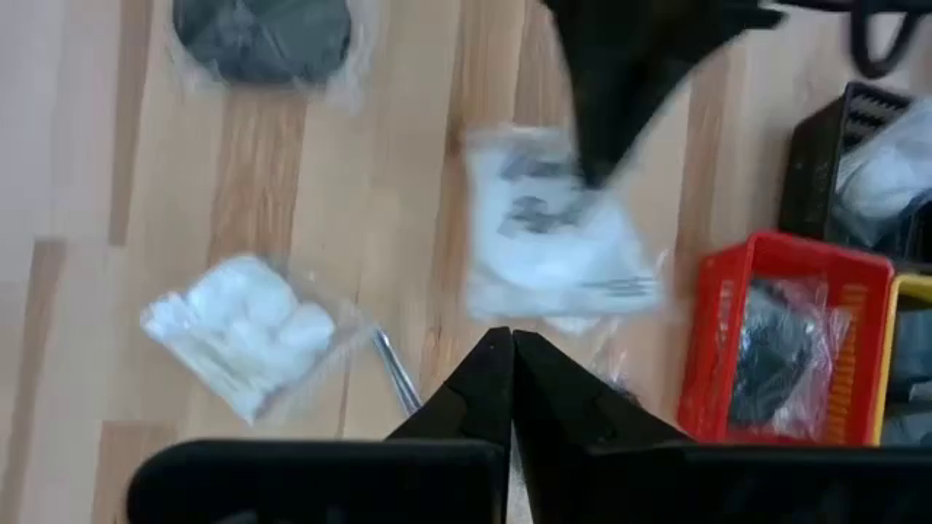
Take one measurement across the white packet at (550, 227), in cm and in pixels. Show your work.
Physical span ≈ 6.6 cm
Endpoints: (471, 228), (632, 226)
Apparent span = sqrt((632 - 471)^2 + (228 - 226)^2) = 161 px
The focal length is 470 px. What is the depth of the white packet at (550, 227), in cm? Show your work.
Depth = focal length * physical span / apparent span = 470 * 6.6 / 161 = 19.3 cm
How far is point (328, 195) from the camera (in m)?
0.291
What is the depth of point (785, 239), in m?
0.294
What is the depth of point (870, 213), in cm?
35.3
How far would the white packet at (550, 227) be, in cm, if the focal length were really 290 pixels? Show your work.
Depth = focal length * physical span / apparent span = 290 * 6.6 / 161 = 11.9 cm
